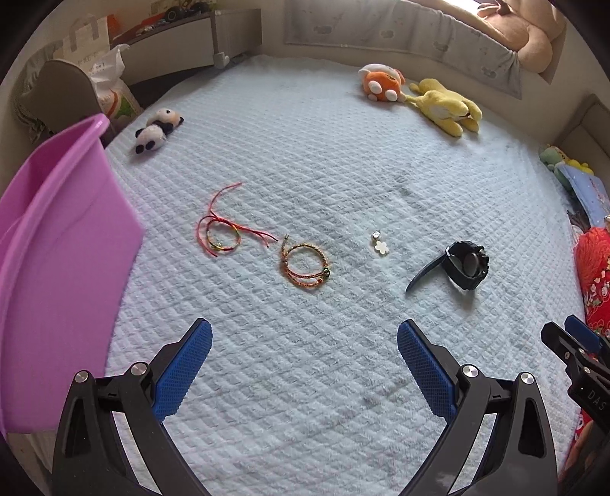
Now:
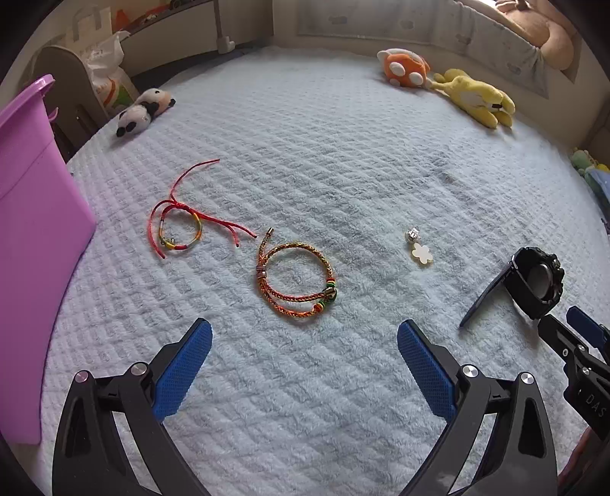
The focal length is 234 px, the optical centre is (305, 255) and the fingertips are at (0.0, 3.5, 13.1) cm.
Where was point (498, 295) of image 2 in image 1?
[436, 273]
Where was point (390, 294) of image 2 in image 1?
[361, 272]
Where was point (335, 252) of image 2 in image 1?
[327, 248]
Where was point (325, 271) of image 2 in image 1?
[322, 260]
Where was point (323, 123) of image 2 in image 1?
[314, 150]
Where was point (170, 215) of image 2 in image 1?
[213, 226]
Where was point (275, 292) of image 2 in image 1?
[293, 273]
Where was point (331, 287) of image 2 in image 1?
[326, 269]
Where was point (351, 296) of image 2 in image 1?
[338, 274]
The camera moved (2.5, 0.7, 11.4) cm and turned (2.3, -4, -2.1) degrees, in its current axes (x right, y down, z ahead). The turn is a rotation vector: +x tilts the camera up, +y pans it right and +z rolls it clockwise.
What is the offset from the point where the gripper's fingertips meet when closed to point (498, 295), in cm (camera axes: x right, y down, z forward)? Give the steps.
Match in image 1: (436, 273)
Lens distortion: too large to triangulate
Depth by eye ≈ 14.8 cm
Right of the camera ≈ 16.5 cm
Down from the camera ≈ 3.4 cm
From the fingertips = (right, down, depth) - fingertips = (16.5, 3.4, 14.8) - (0.0, 3.5, 13.1) = (16.5, -0.1, 1.7) cm
Between the fingers? no
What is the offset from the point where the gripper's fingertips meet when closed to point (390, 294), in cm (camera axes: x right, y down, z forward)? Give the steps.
Match in image 1: (361, 272)
Lens distortion: too large to triangulate
Depth by eye ≈ 15.4 cm
Right of the camera ≈ 5.9 cm
Down from the camera ≈ 2.7 cm
From the fingertips = (right, down, depth) - fingertips = (5.9, 2.7, 15.4) - (0.0, 3.5, 13.1) = (5.9, -0.8, 2.3) cm
Between the fingers? no
